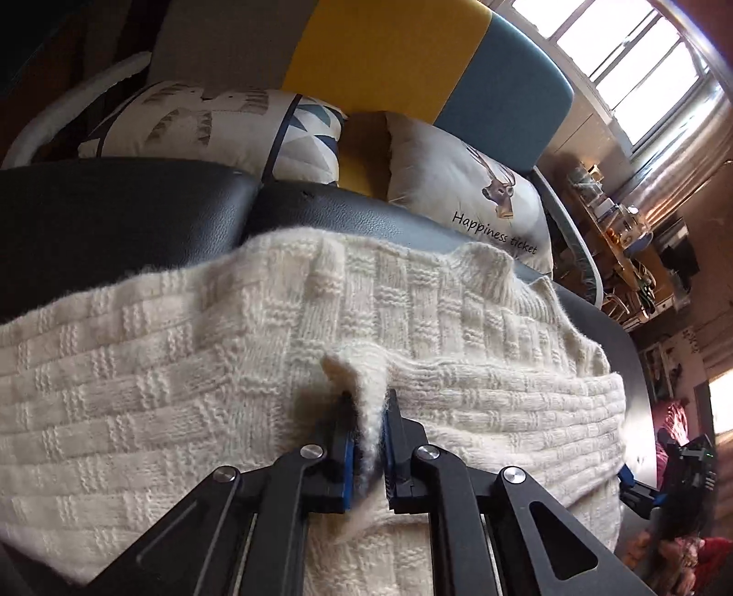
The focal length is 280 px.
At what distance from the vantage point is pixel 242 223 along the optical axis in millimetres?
162

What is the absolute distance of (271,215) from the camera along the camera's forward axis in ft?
0.56

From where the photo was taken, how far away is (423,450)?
76 mm

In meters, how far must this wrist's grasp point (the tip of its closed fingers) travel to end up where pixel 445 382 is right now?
0.04

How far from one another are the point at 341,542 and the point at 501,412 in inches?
4.32

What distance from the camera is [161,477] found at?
0.07 meters

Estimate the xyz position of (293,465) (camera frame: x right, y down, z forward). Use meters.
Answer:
(-0.020, 0.040, 0.069)

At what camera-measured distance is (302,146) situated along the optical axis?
373 mm

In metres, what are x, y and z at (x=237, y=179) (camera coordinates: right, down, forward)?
(-0.095, -0.104, 0.174)

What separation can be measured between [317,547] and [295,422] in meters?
0.06

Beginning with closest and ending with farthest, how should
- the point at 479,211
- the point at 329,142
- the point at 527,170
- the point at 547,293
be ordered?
the point at 547,293 < the point at 329,142 < the point at 479,211 < the point at 527,170

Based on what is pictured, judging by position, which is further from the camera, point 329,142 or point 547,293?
point 329,142

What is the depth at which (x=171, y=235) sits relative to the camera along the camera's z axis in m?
0.13

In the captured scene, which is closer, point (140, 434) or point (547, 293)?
point (140, 434)

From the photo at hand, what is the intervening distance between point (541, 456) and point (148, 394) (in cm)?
21.9

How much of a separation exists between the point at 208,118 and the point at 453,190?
18.42 inches

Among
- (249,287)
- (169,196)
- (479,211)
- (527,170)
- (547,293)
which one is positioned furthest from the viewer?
(527,170)

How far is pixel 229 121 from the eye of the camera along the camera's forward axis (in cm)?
31.9

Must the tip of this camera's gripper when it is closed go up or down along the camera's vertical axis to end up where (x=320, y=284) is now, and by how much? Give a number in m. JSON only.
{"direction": "up", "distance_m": 0.052}

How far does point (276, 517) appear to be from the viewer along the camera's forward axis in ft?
0.17

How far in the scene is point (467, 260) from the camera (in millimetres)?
190

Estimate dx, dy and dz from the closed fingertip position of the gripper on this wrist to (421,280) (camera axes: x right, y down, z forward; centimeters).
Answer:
(3.4, -5.9, 3.5)

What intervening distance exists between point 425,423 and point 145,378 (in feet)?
0.40

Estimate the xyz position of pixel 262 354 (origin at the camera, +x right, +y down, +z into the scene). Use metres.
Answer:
(-0.043, 0.014, 0.110)

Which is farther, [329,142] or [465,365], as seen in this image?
[329,142]

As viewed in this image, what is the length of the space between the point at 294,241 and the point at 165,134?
39.6 centimetres

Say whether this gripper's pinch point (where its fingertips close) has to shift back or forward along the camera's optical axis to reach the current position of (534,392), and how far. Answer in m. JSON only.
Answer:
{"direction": "forward", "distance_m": 0.034}
